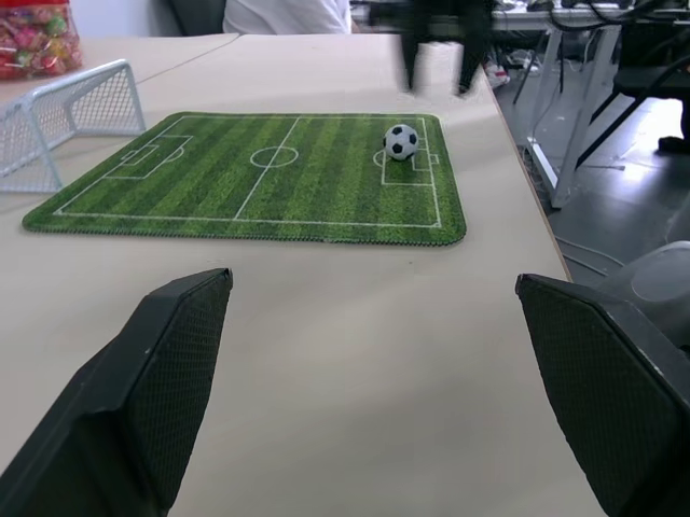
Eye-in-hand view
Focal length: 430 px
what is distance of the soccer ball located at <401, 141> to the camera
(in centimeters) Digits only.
26.1
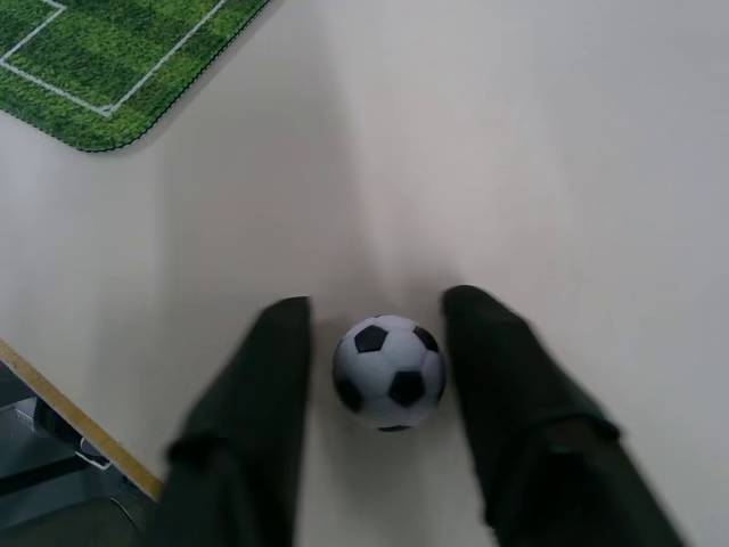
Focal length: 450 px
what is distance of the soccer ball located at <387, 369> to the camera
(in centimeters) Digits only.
8.1
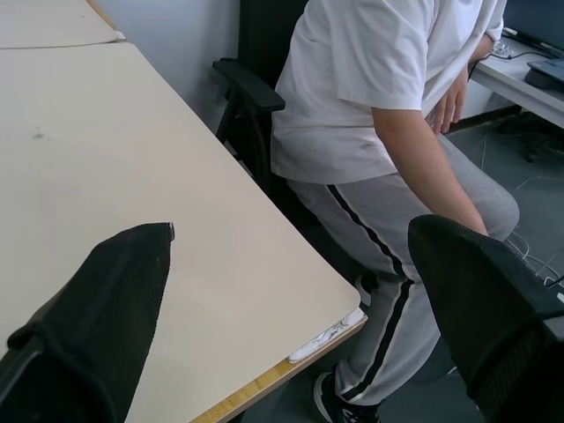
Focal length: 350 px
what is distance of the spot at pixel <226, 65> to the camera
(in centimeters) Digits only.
80.6
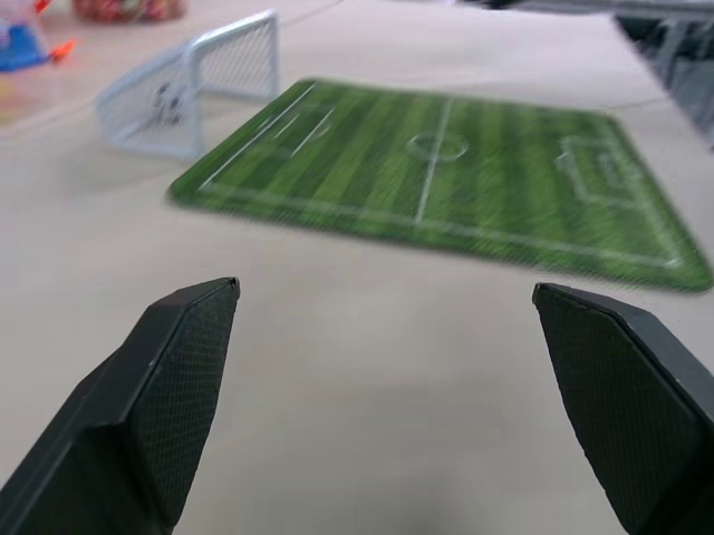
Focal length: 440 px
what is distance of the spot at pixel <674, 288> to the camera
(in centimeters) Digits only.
15.8
